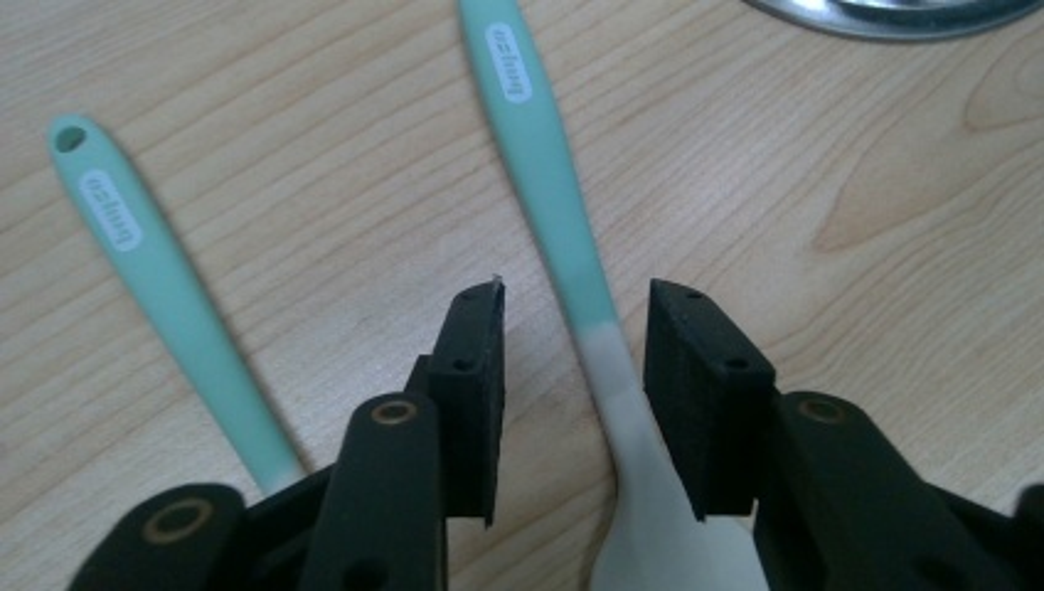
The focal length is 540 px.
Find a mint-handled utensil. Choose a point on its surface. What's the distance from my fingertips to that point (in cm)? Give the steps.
Where the fingertips would meet: pixel (570, 305), depth ≈ 11.2 cm
Mint-handled utensil: pixel (107, 190), depth ≈ 12.8 cm
Forward = object depth - fingertip depth = 12.8 - 11.2 = 1.6 cm
Right of the fingertips ≈ -11.0 cm
Down from the fingertips ≈ -2.7 cm
Total distance = √(forward² + right² + down²) = √(1.6² + (-11.0)² + (-2.7)²) = 11.4 cm
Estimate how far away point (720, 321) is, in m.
0.083
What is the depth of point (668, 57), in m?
0.147
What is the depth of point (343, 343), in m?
0.127
